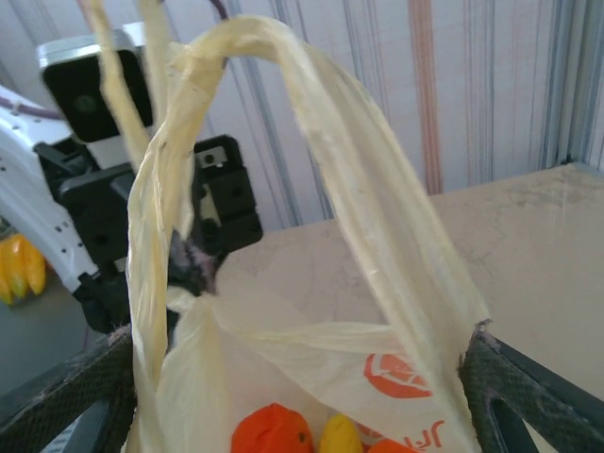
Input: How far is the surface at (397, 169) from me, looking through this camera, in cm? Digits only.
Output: 10.3
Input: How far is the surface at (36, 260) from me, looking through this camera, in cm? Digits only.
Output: 77.8
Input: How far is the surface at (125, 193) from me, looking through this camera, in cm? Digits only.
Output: 18.1
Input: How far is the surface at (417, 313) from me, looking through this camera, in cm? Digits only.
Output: 10.0
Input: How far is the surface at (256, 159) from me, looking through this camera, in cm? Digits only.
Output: 74.4
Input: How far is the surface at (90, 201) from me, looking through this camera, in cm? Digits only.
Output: 19.0
